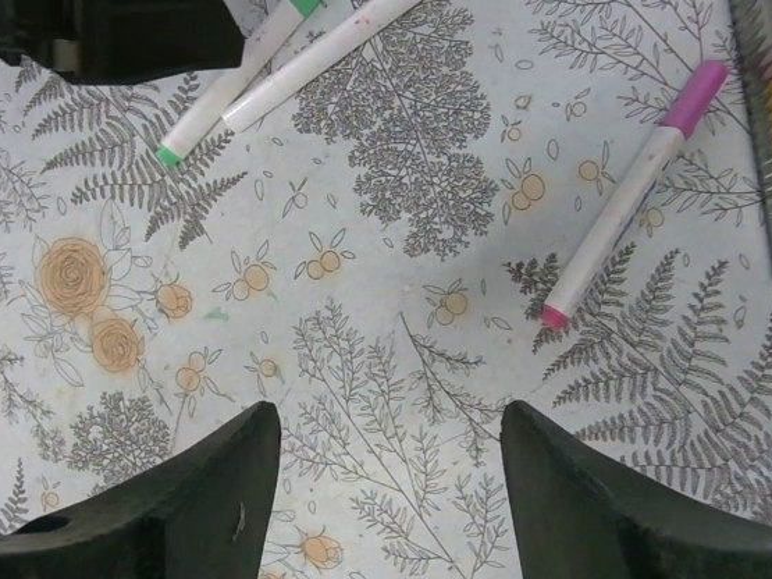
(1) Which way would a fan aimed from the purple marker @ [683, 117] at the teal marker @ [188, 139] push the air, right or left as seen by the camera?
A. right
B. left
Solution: B. left
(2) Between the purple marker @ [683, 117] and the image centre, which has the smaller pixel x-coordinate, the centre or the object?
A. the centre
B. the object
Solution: A. the centre
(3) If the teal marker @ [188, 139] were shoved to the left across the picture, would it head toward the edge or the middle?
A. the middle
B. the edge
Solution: B. the edge
